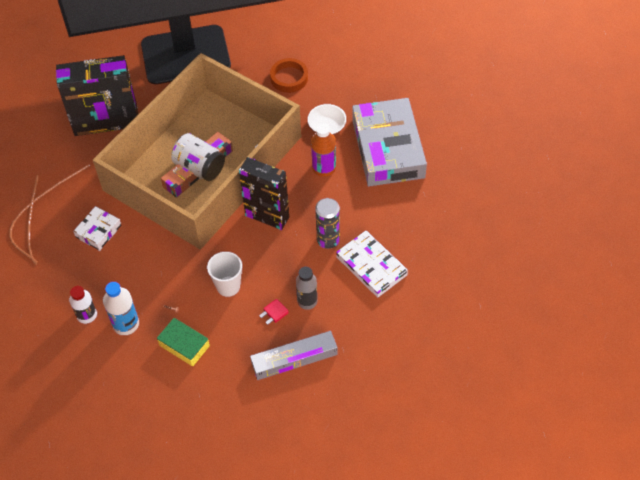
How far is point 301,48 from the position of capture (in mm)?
2756

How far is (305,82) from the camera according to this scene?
105.40 inches

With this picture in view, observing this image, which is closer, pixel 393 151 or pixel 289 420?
pixel 289 420

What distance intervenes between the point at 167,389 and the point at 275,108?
74.5cm

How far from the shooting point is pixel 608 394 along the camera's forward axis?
2.202 metres

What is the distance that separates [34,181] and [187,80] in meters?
0.444

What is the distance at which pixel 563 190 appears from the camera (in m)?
2.490

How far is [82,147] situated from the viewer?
259.0 cm

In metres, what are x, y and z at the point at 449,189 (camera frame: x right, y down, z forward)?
(0.308, -0.120, 2.498)

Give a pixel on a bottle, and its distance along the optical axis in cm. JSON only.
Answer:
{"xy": [120, 309], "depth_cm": 221.2}

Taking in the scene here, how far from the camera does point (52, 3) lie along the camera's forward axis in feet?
9.399

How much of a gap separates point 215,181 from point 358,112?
1.269 ft

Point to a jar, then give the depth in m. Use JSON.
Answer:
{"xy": [198, 157], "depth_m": 2.465}

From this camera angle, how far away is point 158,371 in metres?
2.252

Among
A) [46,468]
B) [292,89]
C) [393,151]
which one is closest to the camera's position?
[46,468]

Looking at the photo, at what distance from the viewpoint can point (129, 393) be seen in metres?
2.225

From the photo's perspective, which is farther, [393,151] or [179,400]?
[393,151]

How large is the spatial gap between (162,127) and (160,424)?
777 millimetres

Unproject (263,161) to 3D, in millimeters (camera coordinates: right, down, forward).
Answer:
(-133, -185, 2475)
